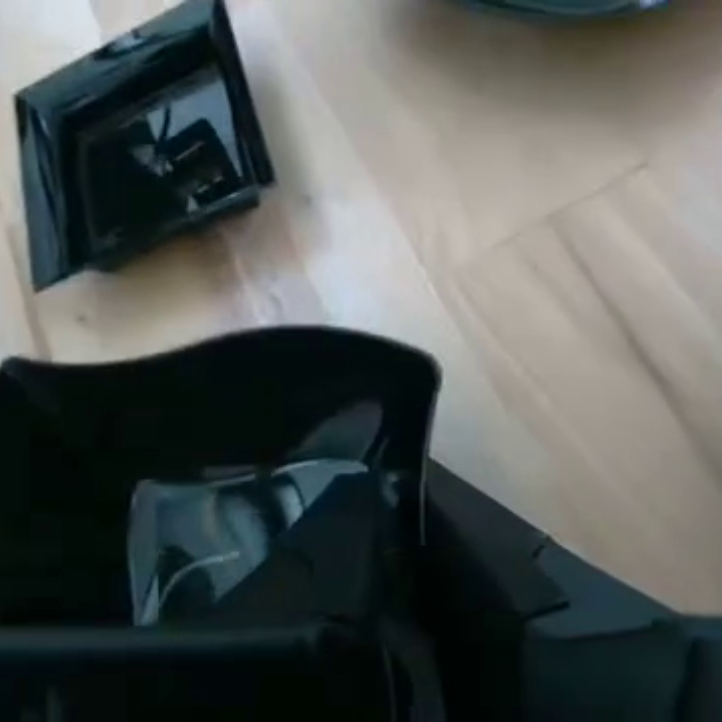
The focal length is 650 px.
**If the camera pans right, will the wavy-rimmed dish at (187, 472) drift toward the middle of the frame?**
no

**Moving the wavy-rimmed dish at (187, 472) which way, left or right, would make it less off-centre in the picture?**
right

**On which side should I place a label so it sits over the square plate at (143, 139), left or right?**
left

